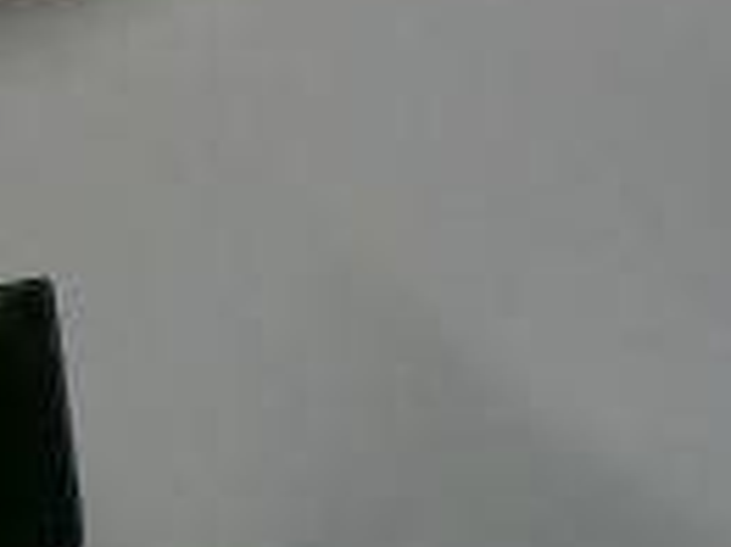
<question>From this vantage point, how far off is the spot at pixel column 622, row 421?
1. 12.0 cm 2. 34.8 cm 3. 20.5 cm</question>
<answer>1. 12.0 cm</answer>
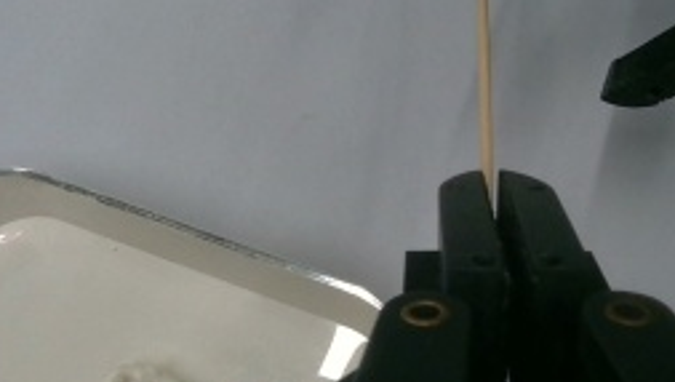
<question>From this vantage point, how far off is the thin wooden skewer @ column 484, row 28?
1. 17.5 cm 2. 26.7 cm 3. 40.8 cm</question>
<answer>1. 17.5 cm</answer>
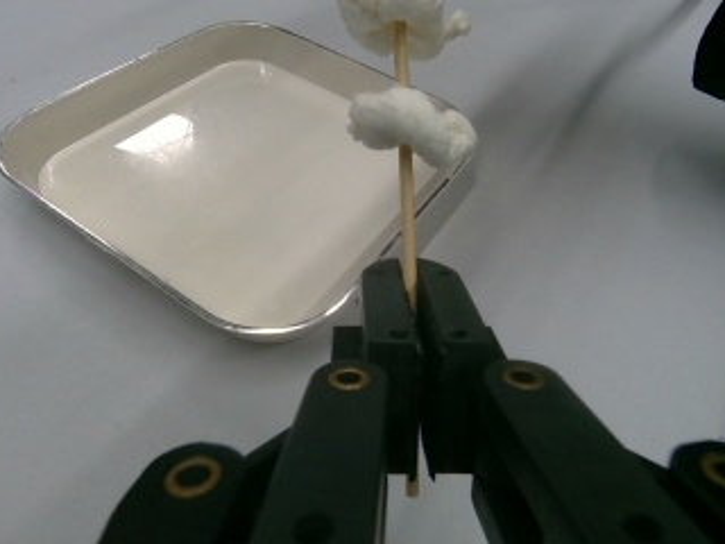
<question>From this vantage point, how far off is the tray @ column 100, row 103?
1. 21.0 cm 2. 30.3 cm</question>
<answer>1. 21.0 cm</answer>
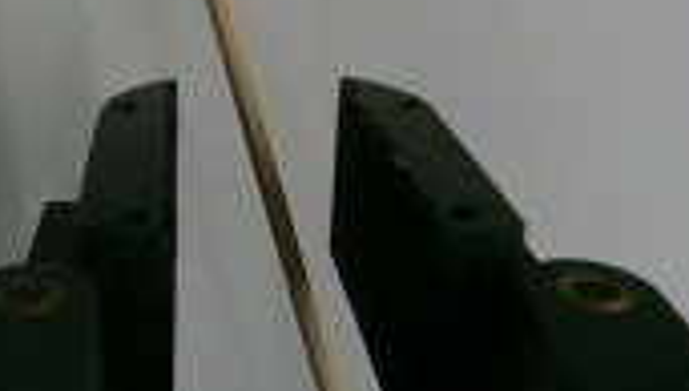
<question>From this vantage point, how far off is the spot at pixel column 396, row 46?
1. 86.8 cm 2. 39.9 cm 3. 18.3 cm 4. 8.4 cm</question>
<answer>3. 18.3 cm</answer>
